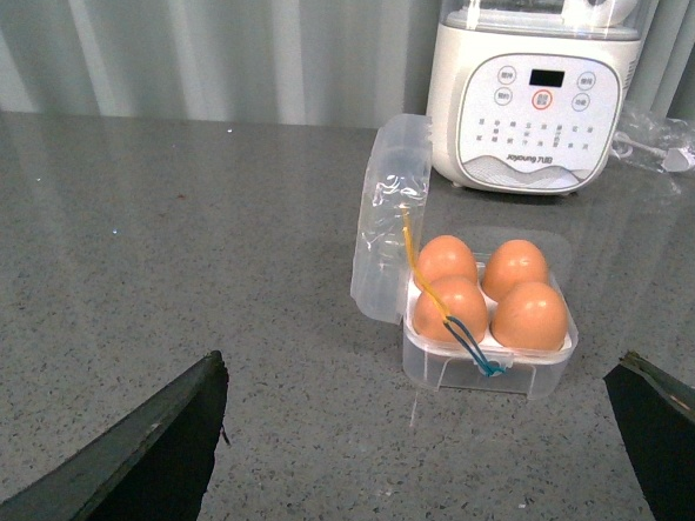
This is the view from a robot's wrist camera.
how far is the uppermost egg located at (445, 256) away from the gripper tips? 7.6 in
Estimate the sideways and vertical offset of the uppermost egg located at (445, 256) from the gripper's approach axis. right by 1.3 in, down by 2.7 in
